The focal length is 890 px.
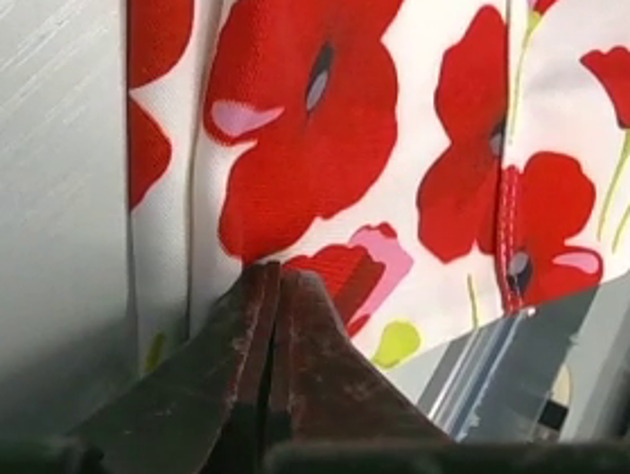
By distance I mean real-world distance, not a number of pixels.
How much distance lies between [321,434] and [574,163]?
159 mm

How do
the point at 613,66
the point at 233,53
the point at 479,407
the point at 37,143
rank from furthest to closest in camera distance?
the point at 479,407
the point at 613,66
the point at 233,53
the point at 37,143

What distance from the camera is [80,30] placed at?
0.297 ft

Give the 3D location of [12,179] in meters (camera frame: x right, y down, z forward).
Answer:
(-0.031, -0.006, 0.090)

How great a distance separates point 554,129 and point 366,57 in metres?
0.083

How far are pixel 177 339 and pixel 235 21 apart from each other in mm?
49

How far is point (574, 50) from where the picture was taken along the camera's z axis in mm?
213

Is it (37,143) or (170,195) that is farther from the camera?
(170,195)

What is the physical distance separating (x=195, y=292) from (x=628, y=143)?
5.65 inches

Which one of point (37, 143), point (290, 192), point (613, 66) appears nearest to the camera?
point (37, 143)

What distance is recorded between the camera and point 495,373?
49.0 cm

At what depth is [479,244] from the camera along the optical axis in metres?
0.206

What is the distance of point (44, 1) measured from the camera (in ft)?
0.276

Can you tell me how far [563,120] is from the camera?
8.50 inches

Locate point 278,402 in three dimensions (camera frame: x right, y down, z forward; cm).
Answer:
(-0.4, 1.7, 9.0)

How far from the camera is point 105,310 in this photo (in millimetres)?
116

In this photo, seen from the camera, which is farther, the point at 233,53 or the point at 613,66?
the point at 613,66

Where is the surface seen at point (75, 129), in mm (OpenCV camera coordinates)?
(-26, -12, 96)

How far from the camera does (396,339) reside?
189mm

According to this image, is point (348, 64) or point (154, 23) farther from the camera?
point (348, 64)

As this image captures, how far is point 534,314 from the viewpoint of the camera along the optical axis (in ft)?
1.689
